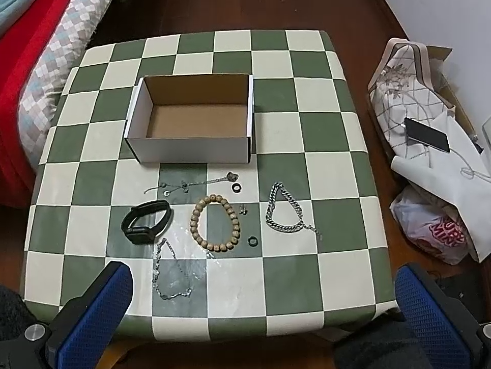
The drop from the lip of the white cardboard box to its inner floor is 7.1 centimeters.
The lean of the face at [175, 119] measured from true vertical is 89 deg.
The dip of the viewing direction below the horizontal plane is 65 deg.
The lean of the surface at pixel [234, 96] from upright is 8 deg.
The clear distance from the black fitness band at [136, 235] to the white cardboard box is 6.3 centimeters.
